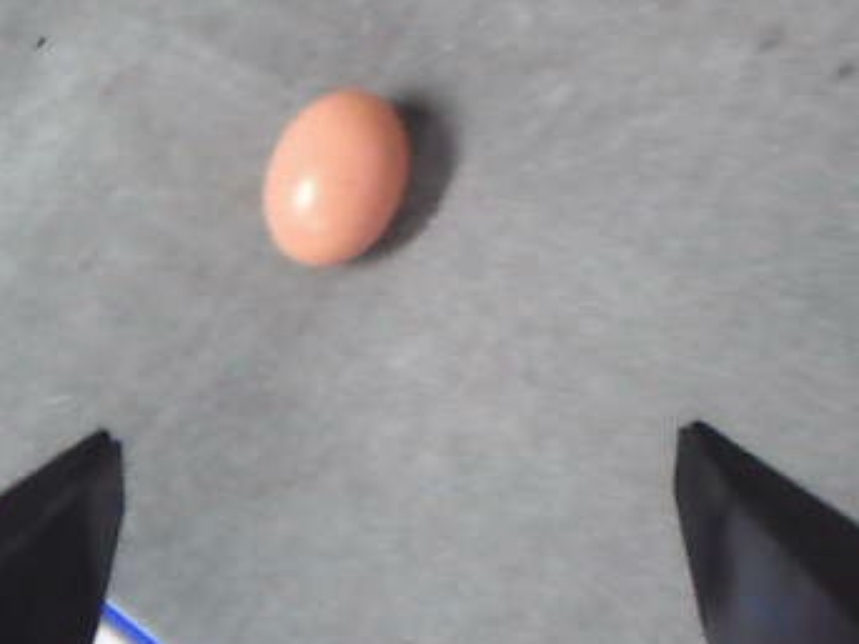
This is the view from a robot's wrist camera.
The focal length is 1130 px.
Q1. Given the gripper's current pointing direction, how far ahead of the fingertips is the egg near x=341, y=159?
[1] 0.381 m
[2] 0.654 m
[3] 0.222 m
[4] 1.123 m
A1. [3]

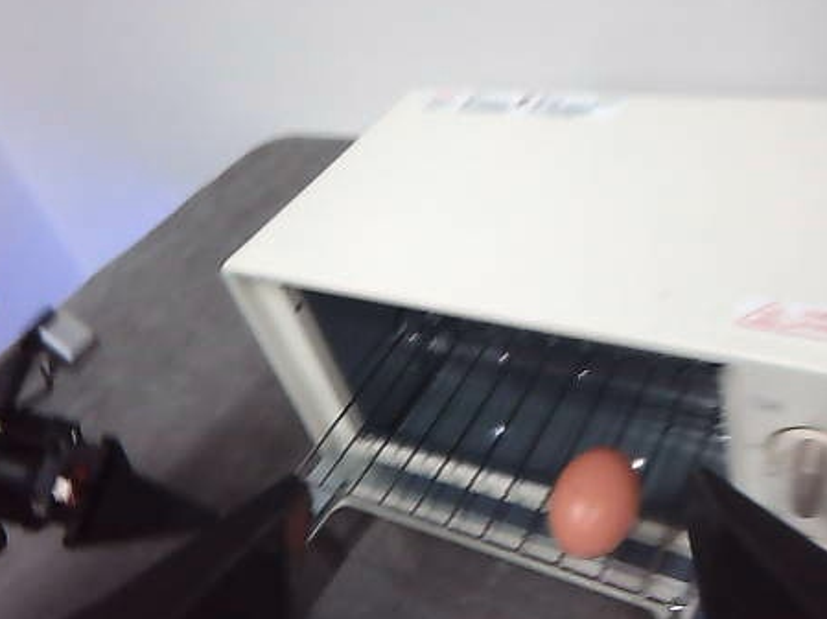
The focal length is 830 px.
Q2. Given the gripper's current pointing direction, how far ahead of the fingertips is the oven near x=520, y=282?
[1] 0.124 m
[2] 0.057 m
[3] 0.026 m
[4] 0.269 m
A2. [4]

